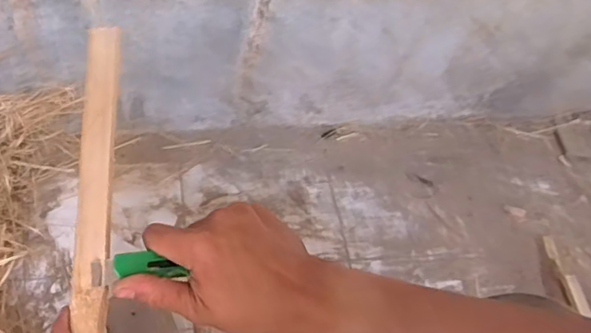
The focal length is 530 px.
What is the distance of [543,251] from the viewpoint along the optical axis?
1076 millimetres

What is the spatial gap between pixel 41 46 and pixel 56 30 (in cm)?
4.2

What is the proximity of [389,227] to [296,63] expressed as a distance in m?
0.353

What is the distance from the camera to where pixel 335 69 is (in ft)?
3.328

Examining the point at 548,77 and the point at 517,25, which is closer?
the point at 517,25

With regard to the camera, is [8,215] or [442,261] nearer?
[8,215]

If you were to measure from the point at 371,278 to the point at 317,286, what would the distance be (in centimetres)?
4.0

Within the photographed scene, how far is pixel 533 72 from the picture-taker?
1127 mm

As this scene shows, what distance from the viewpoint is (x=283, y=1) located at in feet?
2.805

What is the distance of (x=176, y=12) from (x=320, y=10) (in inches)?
9.02

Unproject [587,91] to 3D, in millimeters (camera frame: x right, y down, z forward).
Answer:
(534, -135, 1191)

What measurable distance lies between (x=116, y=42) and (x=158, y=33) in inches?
18.74

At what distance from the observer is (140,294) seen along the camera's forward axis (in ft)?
1.101

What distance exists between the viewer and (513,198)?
3.806 ft

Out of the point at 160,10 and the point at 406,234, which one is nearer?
the point at 160,10

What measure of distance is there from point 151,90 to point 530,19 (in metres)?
0.641

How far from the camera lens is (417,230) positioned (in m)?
1.068

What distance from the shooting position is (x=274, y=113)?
3.536 ft

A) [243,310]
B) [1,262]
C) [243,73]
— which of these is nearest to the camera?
[243,310]

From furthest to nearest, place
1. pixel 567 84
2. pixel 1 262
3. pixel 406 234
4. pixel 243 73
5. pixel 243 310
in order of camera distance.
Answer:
pixel 567 84 → pixel 406 234 → pixel 243 73 → pixel 1 262 → pixel 243 310

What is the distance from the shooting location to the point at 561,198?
1.159 m

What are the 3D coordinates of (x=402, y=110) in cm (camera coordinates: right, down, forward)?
(19.8, -10.7, 115.5)

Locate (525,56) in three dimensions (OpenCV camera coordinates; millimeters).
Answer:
(390, -190, 1089)
